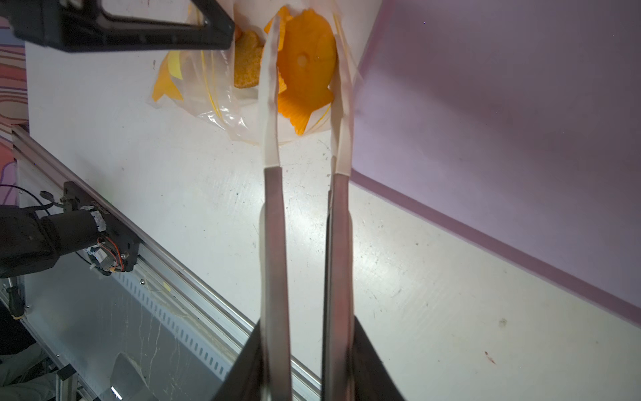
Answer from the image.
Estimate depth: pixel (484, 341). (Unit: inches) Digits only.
8.1
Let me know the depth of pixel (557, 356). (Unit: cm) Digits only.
18.8
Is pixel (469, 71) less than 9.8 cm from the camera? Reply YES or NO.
NO
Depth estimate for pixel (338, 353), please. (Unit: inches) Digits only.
2.8
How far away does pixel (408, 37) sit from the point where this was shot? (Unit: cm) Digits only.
18.4
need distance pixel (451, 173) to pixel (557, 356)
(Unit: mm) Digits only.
167
